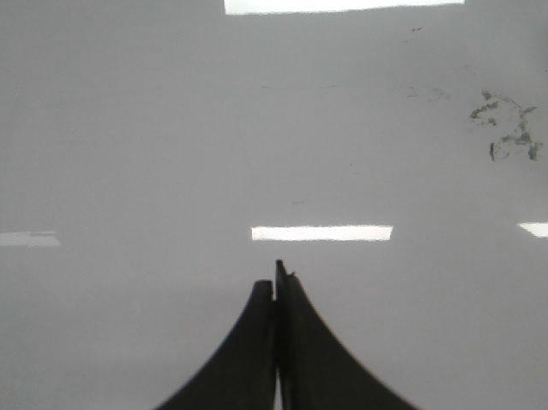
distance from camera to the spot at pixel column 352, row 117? approx. 34.7 cm
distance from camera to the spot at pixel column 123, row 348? approx. 33.2 cm
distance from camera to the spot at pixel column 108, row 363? approx. 33.1 cm
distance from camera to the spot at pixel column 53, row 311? approx. 33.7 cm
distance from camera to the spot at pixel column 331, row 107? approx. 34.9 cm
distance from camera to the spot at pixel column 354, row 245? approx. 33.4 cm
